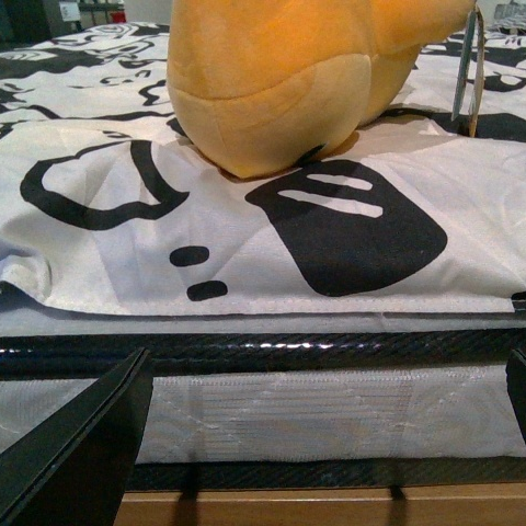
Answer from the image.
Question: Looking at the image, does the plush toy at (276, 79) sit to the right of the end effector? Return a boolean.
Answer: False

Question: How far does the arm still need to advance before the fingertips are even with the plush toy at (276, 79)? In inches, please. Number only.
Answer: 4.8

